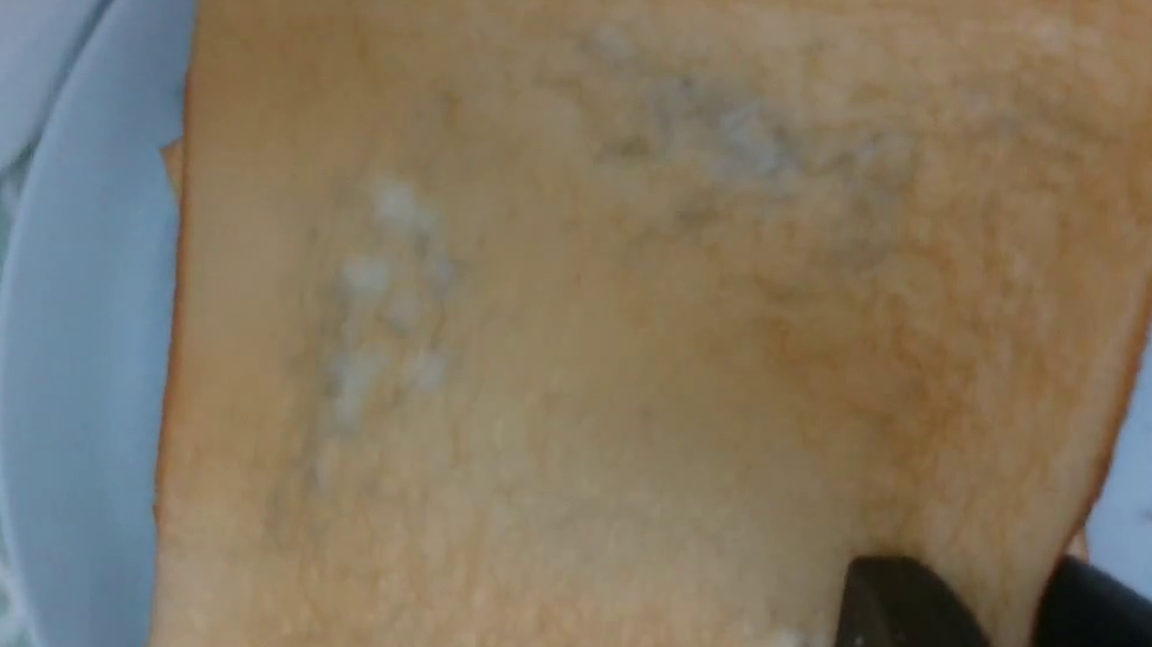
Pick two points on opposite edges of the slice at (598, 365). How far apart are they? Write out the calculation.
Physical size ≈ 9.6 cm
Edge pixels: (170, 365), (1138, 365)
Apparent size = 1138 - 170 = 968 px
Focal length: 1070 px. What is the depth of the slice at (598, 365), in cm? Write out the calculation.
Distance from the camera = focal length * physical size / apparent size = 1070 * 9.6 / 968 = 10.6 cm
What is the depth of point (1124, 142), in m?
0.096
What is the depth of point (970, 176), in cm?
10.0
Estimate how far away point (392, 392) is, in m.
0.111
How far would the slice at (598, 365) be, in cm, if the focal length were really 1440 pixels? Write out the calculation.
Distance from the camera = focal length * physical size / apparent size = 1440 * 9.6 / 968 = 14.3 cm
